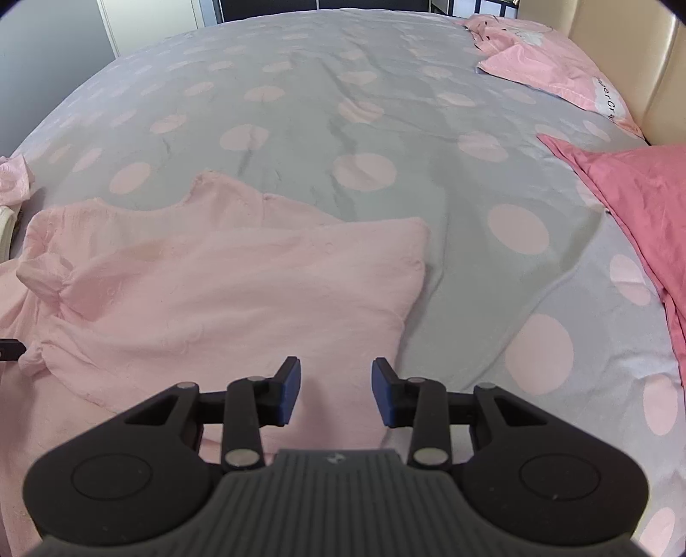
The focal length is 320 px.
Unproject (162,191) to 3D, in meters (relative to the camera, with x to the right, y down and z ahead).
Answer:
(-0.221, -0.122, 0.349)

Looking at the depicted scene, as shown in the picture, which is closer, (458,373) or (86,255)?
(458,373)

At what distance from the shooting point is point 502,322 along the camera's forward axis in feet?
0.799

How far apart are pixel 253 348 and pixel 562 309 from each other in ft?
0.877

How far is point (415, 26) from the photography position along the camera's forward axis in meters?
0.765

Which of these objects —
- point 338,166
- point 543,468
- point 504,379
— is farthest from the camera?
point 338,166

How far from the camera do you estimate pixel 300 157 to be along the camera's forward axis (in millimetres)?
364

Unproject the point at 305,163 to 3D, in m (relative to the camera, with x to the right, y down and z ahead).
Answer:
(-0.038, -0.147, 0.356)

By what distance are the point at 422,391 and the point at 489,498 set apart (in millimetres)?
47

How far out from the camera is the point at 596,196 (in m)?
0.328

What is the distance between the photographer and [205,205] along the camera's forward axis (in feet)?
1.037

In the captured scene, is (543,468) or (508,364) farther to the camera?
(508,364)

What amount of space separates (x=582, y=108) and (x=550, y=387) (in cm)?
68.9

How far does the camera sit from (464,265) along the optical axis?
0.274m

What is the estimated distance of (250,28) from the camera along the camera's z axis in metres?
0.834

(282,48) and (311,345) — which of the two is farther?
(282,48)

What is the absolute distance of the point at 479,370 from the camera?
0.735ft

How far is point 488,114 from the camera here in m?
0.430

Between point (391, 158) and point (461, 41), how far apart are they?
734mm

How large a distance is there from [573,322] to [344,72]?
562 mm

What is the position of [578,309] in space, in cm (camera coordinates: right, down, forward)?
(23.0, 2.1, 24.5)

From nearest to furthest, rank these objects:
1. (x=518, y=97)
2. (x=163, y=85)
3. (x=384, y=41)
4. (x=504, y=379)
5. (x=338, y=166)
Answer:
(x=504, y=379) → (x=338, y=166) → (x=518, y=97) → (x=163, y=85) → (x=384, y=41)

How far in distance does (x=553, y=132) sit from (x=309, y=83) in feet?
1.438
